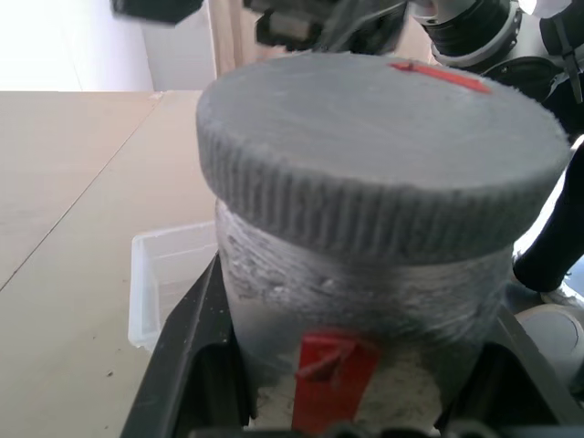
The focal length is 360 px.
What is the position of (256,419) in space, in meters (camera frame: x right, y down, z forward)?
(-0.007, 0.038, 0.068)

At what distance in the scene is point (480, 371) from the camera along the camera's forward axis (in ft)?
0.21

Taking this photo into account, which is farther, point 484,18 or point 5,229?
point 5,229

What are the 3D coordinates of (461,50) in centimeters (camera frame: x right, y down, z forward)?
(13.1, -13.2, 27.6)

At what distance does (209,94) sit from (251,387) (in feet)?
0.18

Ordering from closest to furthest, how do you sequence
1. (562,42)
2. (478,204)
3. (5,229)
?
(478,204) → (562,42) → (5,229)

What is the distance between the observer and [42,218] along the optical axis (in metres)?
0.36

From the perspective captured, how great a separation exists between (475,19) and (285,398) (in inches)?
11.61

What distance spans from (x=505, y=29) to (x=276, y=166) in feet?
0.97

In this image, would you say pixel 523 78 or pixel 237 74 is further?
pixel 523 78

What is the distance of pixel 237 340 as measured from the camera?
6.3 cm

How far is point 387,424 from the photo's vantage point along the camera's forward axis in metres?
0.06

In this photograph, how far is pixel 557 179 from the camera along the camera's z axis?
2.04 inches

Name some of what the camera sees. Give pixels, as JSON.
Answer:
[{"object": "clear shallow box", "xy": [161, 273]}]

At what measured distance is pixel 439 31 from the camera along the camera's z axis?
0.27m

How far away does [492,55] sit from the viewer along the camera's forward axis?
10.70 inches

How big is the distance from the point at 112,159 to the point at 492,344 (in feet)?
1.65

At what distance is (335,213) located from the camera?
1.96 inches
